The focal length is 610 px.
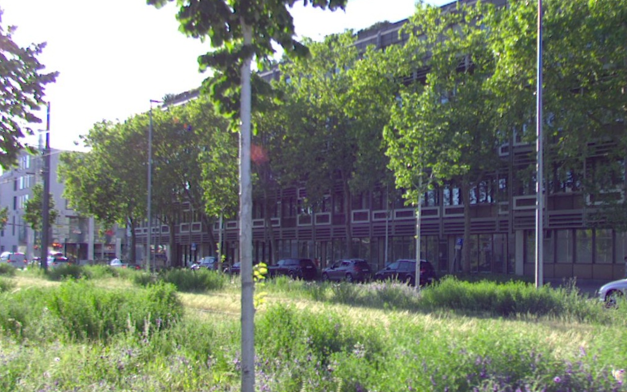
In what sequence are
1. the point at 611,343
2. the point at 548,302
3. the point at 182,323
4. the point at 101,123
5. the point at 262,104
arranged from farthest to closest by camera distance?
the point at 101,123, the point at 548,302, the point at 182,323, the point at 611,343, the point at 262,104

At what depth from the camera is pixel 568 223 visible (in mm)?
35265

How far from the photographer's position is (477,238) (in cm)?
4456

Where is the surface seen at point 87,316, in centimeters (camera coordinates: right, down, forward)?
(-343, 180, 974)

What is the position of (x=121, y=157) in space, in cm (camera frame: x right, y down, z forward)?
(-1675, -325, 5673)

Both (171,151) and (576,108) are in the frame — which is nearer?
(576,108)

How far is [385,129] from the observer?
58.3 feet

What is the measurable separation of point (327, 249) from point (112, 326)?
48.7 m

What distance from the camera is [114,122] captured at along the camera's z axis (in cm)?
6482

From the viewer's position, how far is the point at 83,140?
240 feet

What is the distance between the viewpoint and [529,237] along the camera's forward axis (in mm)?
39162

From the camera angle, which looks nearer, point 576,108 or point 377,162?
point 576,108

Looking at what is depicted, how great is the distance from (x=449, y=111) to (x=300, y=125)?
2812cm

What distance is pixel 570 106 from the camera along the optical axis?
76.8ft

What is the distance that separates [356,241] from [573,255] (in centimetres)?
2244

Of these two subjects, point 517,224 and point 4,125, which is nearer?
point 4,125

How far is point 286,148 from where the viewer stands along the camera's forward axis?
44.9 metres

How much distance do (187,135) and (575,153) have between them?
38.8 meters

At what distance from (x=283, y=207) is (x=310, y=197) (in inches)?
490

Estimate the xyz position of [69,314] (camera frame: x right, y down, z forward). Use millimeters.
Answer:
(-3834, 1842, 10108)

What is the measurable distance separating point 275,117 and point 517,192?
20.1 metres

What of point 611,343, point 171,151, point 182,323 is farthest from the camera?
point 171,151

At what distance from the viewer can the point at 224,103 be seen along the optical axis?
5073mm
